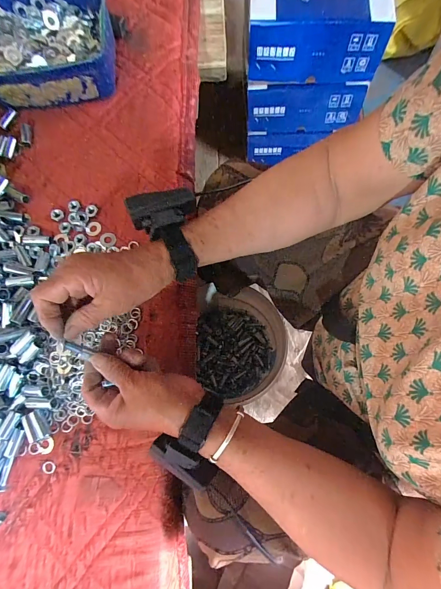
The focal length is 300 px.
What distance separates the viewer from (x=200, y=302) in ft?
2.45

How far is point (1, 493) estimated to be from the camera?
34.0 cm

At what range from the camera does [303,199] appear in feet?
1.17

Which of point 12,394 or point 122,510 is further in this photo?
point 12,394

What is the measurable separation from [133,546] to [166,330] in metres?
0.25

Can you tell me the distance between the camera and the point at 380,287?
33.2 cm

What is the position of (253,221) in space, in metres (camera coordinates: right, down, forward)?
(0.038, -0.076, 0.349)

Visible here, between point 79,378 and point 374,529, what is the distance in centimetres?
34.3

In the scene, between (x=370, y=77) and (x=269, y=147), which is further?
(x=269, y=147)

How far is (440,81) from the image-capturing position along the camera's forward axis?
0.24m

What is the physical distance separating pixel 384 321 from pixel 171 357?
25.7cm

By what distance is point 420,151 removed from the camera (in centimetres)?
26.7

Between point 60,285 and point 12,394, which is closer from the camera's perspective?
point 60,285

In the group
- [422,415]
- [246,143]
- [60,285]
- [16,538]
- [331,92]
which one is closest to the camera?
[422,415]

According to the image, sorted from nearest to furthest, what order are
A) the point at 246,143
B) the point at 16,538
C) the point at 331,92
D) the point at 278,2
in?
1. the point at 16,538
2. the point at 278,2
3. the point at 331,92
4. the point at 246,143

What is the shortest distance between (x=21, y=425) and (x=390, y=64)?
4.684ft

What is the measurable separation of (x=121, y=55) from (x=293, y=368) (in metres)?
0.73

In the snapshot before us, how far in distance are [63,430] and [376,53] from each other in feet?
2.96

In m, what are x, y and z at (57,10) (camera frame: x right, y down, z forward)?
(-0.234, -0.403, 0.510)

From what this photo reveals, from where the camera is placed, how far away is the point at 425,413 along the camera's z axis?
0.762ft

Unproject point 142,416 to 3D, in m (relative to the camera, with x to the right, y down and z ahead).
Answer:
(-0.074, 0.118, 0.278)

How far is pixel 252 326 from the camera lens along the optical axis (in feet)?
2.42

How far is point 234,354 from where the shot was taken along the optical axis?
2.396 ft
